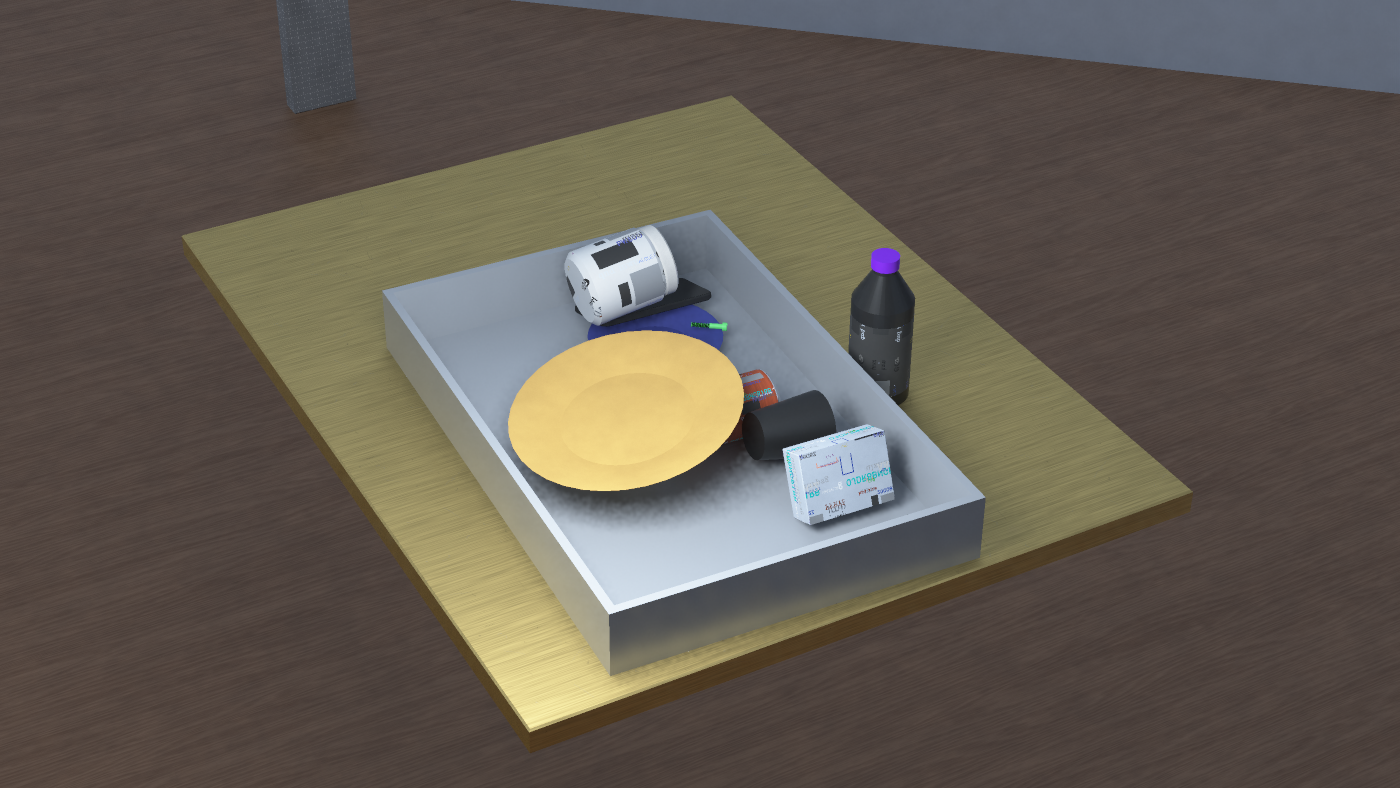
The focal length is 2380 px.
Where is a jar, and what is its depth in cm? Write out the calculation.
Pixel: (621, 274)
Edges: (571, 293), (671, 254)
Apparent size = sqrt((671 - 571)**2 + (293 - 254)**2) = 107 px
Real size ~ 11.7 cm
Depth = focal length * real size / apparent size = 2380 * 11.7 / 107 = 260.2 cm
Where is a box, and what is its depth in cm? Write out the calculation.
Pixel: (838, 474)
Edges: (789, 489), (888, 460)
Apparent size = sqrt((888 - 789)**2 + (489 - 460)**2) = 103 px
Real size ~ 10.5 cm
Depth = focal length * real size / apparent size = 2380 * 10.5 / 103 = 242.6 cm
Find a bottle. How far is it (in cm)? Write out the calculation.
Pixel: (883, 325)
Edges: (877, 383), (886, 248)
Apparent size = sqrt((886 - 877)**2 + (383 - 248)**2) = 135 px
Real size ~ 14.8 cm
Depth = focal length * real size / apparent size = 2380 * 14.8 / 135 = 260.9 cm
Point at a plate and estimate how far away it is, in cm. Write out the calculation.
Pixel: (626, 410)
Edges: (509, 434), (742, 387)
Apparent size = sqrt((742 - 509)**2 + (434 - 387)**2) = 238 px
Real size ~ 24.1 cm
Depth = focal length * real size / apparent size = 2380 * 24.1 / 238 = 241.0 cm
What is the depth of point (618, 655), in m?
2.19
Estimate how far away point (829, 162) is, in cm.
465.9
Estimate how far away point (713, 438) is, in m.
2.36
